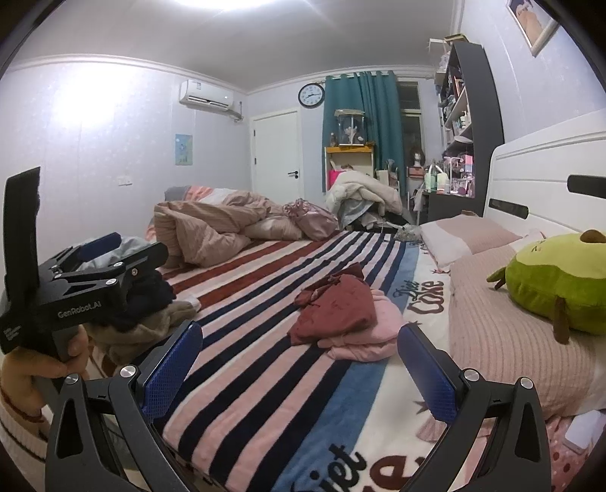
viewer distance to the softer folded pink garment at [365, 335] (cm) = 40.5
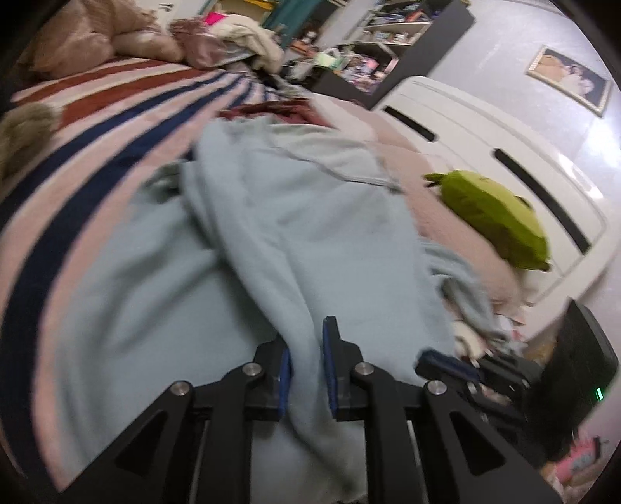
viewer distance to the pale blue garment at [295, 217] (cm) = 22.2
